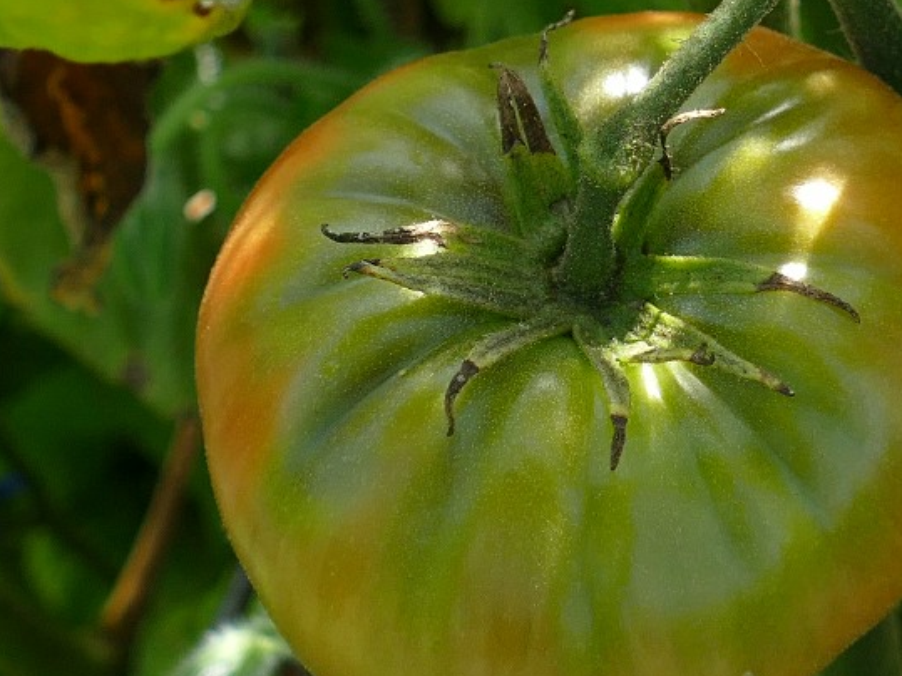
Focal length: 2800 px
Say the depth of the spot at pixel (643, 231).
A. 0.328 metres B. 0.201 metres
A.
Please compute the straight-line distance between the tomato stem at (683, 76) and the tomato at (538, 449).
A. 0.044 metres B. 0.028 metres
A.
How distant is the spot at pixel (533, 225) from the tomato calyx at (541, 251), in metres?
0.005 metres.
If I drew a straight line from the spot at pixel (643, 231) to the spot at pixel (330, 173), how long would it be?
A. 0.013 metres B. 0.019 metres C. 0.039 metres D. 0.027 metres
C.
